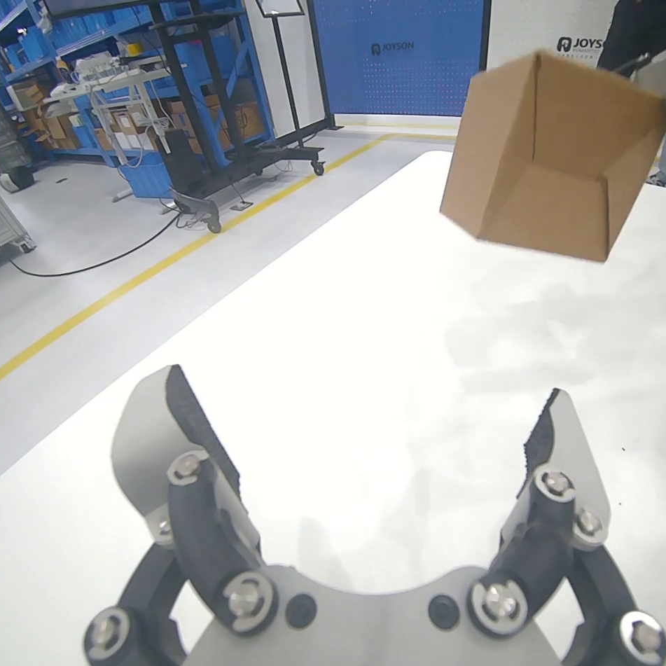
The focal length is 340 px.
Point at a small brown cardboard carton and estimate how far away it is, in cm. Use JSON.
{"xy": [557, 142], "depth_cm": 15.3}
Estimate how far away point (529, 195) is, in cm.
16.7
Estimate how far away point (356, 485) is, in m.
0.23
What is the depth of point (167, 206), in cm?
226.1
